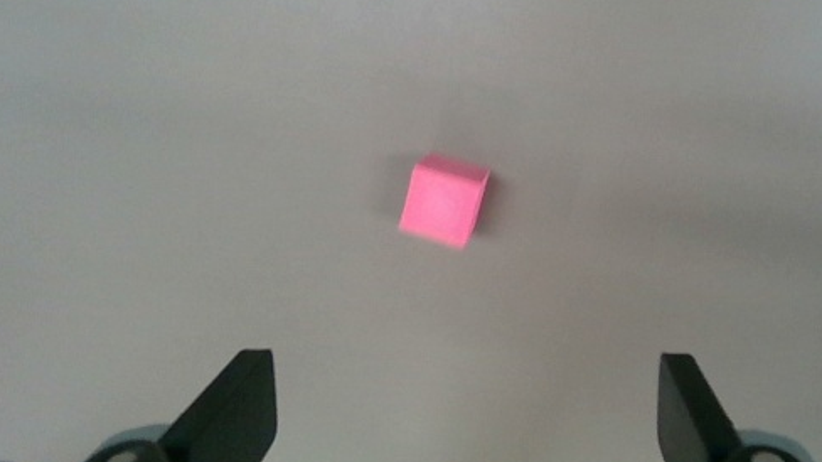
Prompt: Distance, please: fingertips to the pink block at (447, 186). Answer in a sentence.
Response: The gap is 16.3 inches.

